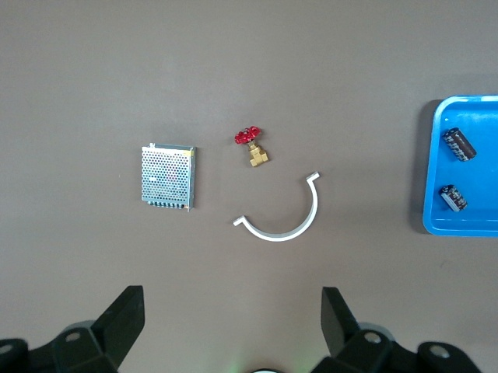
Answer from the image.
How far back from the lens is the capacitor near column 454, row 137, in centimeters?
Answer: about 54.8 cm
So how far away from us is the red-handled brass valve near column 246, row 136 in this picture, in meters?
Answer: about 0.567 m
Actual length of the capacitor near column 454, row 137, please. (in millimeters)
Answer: about 67 mm
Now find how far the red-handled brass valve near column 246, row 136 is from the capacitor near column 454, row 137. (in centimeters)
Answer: about 38.1 cm
